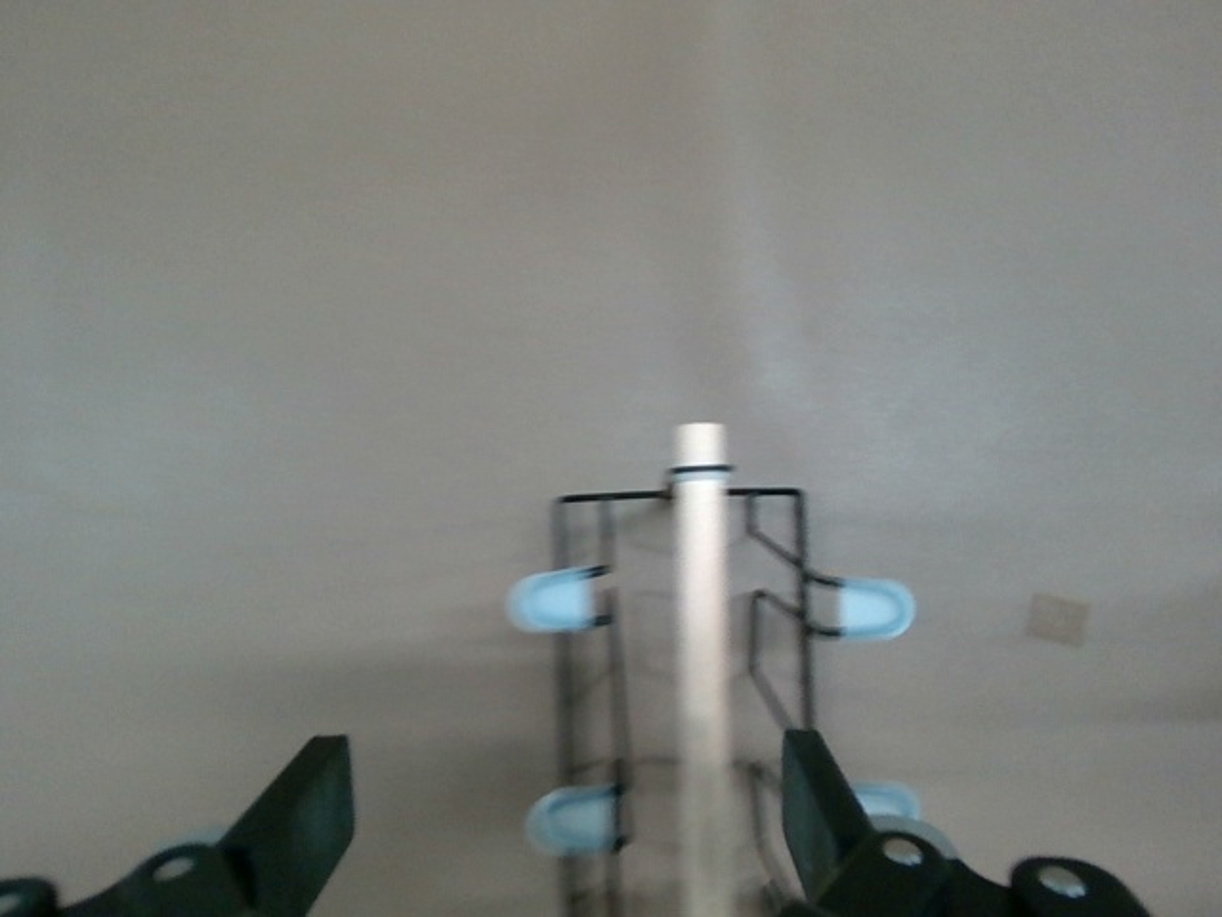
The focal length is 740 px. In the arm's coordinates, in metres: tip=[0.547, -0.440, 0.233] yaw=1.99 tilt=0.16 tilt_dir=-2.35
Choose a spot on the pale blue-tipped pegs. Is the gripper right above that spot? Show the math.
Pale blue-tipped pegs: at (556, 600)
Where the gripper would land: (625, 610)
Error right in the picture ≈ -0.019 m
Error up in the picture ≈ 0.021 m
Picture right, in the arm's axes = (cos(yaw), sin(yaw)) = (cos(1.99), sin(1.99)) = (-0.407, 0.913)
Picture up, in the arm's axes = (-sin(yaw), cos(yaw)) = (-0.913, -0.407)
Move = error right × picture right + error up × picture up = -0.019 × (-0.407, 0.913) + 0.021 × (-0.913, -0.407) = (-0.011, -0.026) m
Goal = tip + move = (0.547, -0.440) + (-0.011, -0.026) = (0.536, -0.466) m
Length of the move = √((-0.011)² + (-0.026)²) = 0.028 m
Lined up (within 0.02 m)? 0.028 ≥ 0.02, so no
